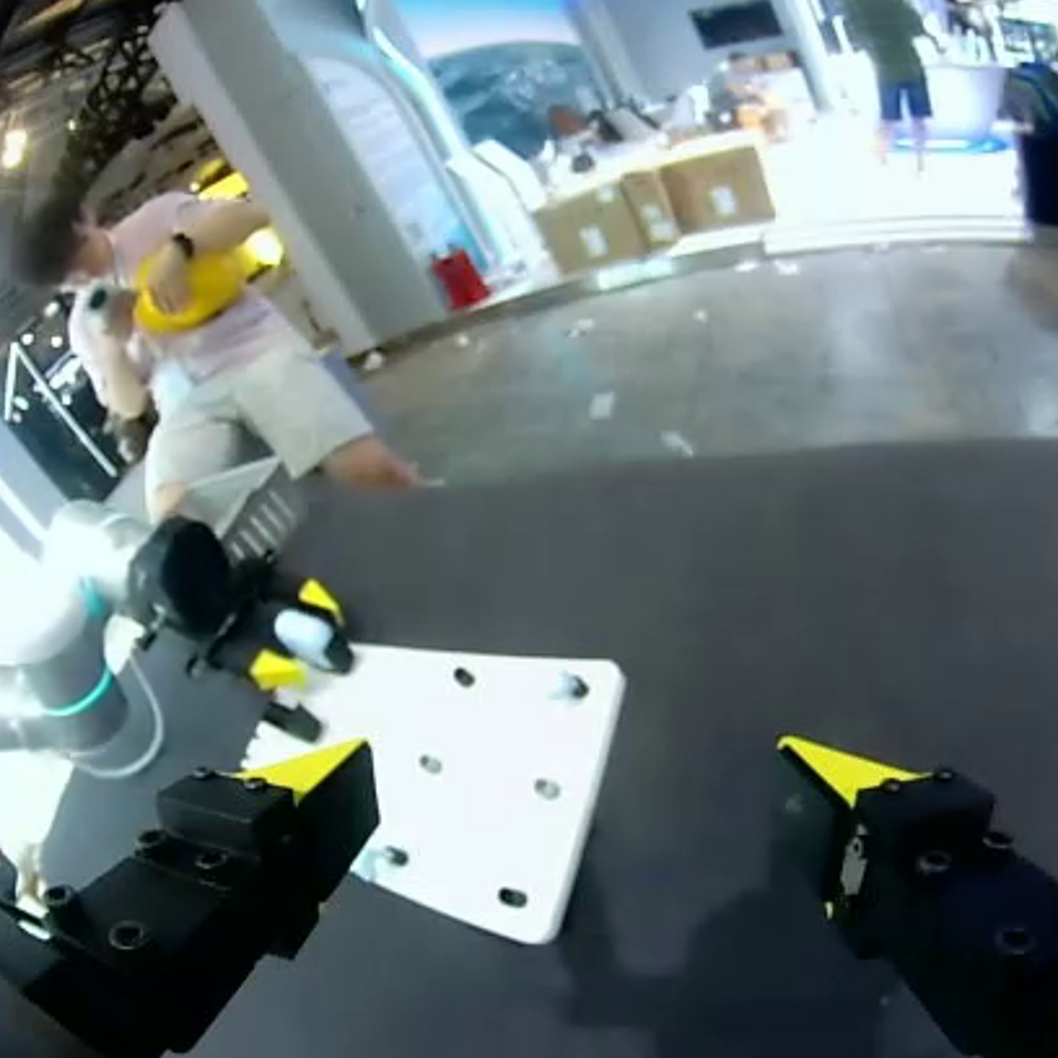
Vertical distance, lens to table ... 25.6 centimeters
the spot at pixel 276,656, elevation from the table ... 4.8 centimeters
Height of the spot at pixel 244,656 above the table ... 5.9 centimeters
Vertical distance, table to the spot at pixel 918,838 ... 17.0 centimeters
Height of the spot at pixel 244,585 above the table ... 8.1 centimeters
